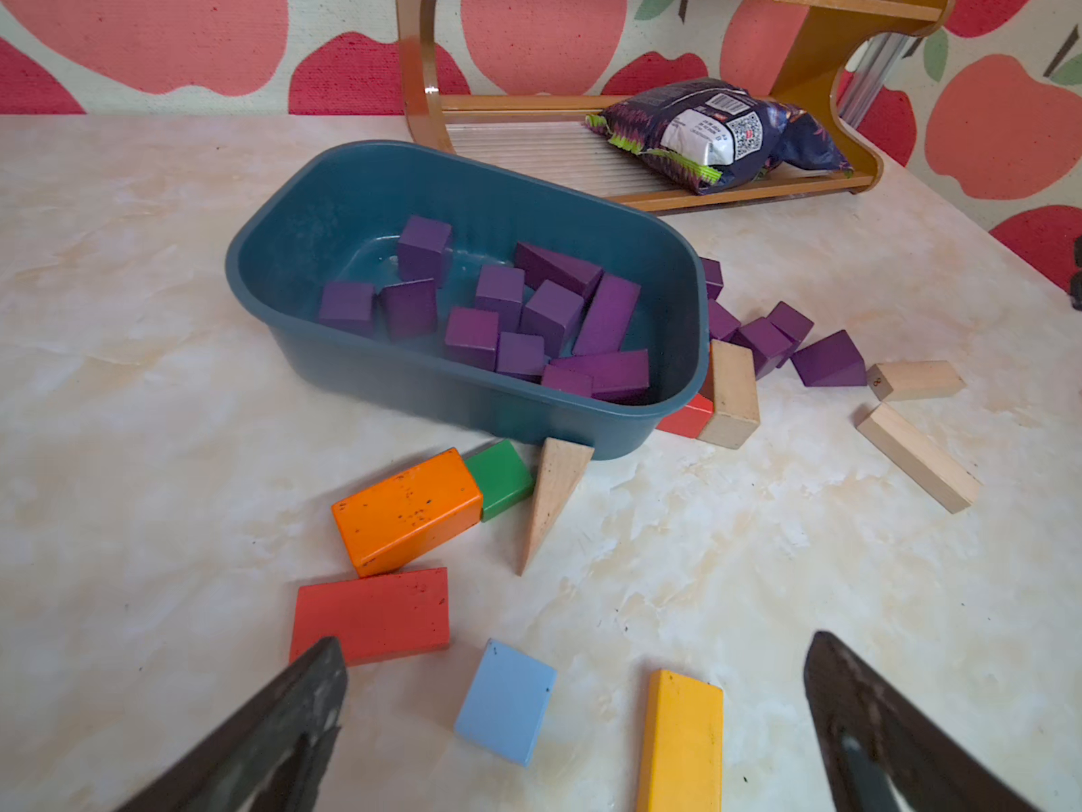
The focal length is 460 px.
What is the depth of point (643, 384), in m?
0.273
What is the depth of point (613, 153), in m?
0.483
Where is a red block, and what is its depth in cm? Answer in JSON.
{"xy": [370, 610], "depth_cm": 18.8}
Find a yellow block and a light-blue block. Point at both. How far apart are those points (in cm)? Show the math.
Yellow block: at (678, 737), depth ≈ 18.4 cm
Light-blue block: at (506, 700), depth ≈ 16.7 cm
Difference across the image ≈ 7.2 cm
Depth difference = 18.4 − 16.7 = 1.7 cm
Distance = √(difference across the image² + depth difference²) = √(7.2² + 1.7²) = 7.4 cm
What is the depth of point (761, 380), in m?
0.335
